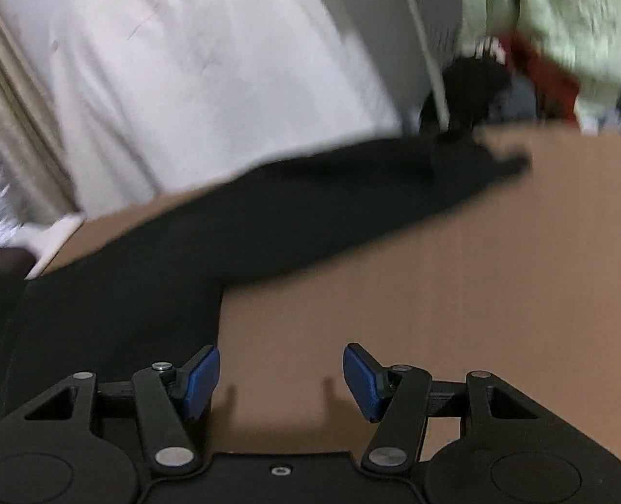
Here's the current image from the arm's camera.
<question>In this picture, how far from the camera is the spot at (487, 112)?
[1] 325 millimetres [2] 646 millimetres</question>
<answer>[2]</answer>
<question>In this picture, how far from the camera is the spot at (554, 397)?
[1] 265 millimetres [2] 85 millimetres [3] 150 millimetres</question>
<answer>[3]</answer>
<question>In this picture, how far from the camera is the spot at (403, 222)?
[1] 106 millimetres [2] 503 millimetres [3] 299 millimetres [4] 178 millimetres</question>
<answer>[3]</answer>
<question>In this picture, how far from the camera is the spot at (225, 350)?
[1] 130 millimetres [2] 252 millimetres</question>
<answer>[2]</answer>
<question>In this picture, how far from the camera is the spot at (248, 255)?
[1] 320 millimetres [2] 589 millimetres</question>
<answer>[1]</answer>
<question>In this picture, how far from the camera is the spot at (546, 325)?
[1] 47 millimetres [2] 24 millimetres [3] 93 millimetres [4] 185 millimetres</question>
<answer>[4]</answer>
